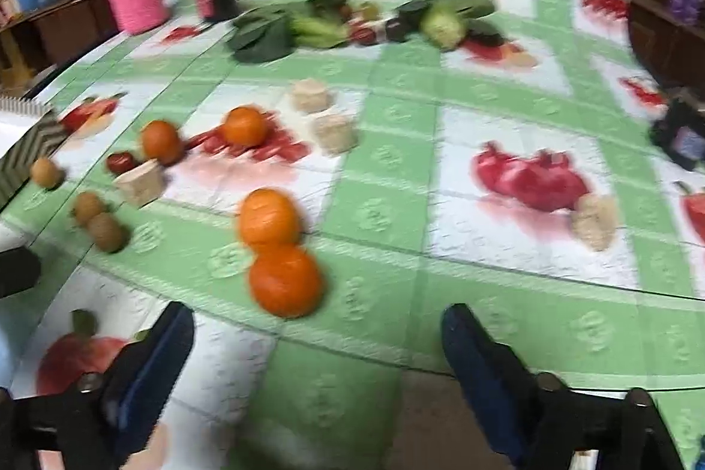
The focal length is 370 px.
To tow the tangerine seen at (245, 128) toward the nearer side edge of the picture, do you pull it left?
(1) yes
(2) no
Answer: 1
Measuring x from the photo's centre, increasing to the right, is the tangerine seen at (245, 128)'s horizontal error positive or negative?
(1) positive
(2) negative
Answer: 2
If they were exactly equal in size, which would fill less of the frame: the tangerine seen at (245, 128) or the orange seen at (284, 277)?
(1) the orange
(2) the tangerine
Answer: 2
